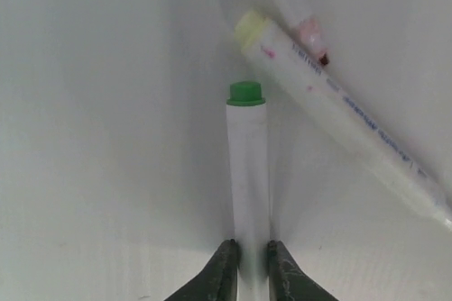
How far must I translate sideways so my jaws align with the white pen near column 275, row 54? Give it in cm.
Answer: Right: 0.7 centimeters
How far in front of the tool tip does the white pen near column 275, row 54 sit along the tool axis, ignoring sideways offset? Give it in cm.
Answer: 2.7 centimeters
